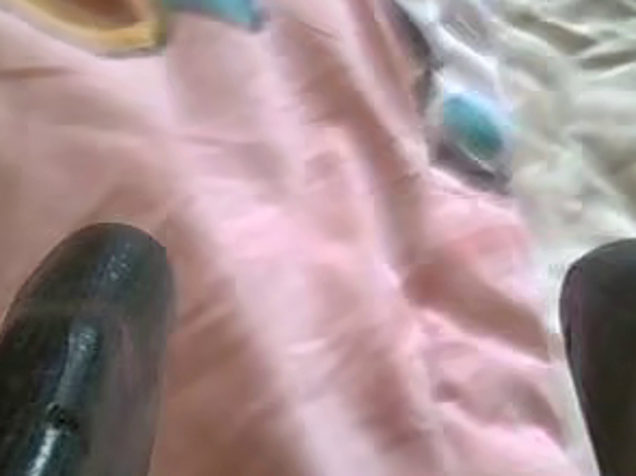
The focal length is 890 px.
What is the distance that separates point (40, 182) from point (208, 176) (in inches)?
1.93

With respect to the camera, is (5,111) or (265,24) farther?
(265,24)

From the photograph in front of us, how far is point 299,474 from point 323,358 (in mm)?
38

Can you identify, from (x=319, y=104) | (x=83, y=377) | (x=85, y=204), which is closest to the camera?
(x=83, y=377)

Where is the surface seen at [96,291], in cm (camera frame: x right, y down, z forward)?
(-2.2, 0.5, 8.4)

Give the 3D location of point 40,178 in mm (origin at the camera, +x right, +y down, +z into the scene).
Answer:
(-67, -14, 206)

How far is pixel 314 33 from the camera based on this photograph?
0.311 meters

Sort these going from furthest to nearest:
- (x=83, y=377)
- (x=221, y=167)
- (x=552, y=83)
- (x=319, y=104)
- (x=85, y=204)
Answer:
1. (x=552, y=83)
2. (x=319, y=104)
3. (x=221, y=167)
4. (x=85, y=204)
5. (x=83, y=377)

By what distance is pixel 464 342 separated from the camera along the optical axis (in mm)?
266

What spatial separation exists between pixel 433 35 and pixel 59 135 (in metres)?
0.177

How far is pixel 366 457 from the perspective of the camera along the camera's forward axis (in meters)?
0.215

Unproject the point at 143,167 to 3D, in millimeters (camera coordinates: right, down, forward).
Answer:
(-45, -18, 219)

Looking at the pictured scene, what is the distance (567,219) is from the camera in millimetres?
348

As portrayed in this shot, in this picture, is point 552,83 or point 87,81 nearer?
point 87,81

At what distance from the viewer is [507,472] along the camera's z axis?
237 millimetres

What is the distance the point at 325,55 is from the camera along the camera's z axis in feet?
1.006

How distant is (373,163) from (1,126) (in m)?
0.127

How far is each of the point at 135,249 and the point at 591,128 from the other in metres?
0.332

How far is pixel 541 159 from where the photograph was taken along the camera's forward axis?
369 millimetres

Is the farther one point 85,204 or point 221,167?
point 221,167

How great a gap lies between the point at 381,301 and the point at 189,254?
7.0cm

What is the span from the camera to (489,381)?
0.260 m

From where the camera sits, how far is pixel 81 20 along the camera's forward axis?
0.804 feet
